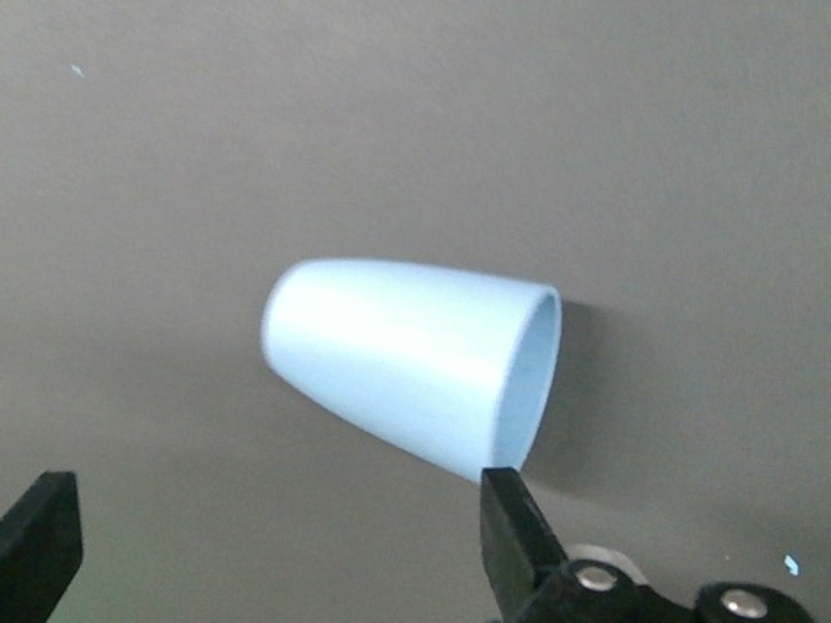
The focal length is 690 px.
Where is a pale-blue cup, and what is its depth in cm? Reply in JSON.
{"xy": [433, 358], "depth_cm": 23.7}
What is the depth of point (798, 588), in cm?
24.9
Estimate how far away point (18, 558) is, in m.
0.121
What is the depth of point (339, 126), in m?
0.323
